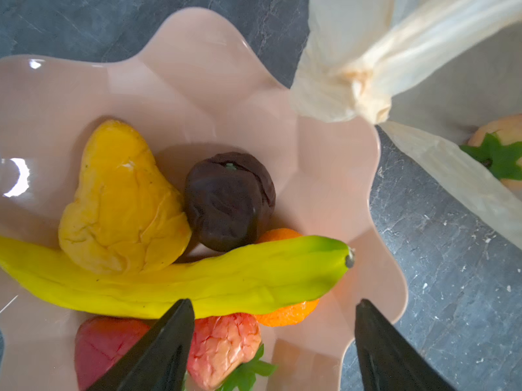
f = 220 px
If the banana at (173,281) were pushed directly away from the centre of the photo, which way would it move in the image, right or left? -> left
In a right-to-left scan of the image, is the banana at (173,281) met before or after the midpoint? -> after
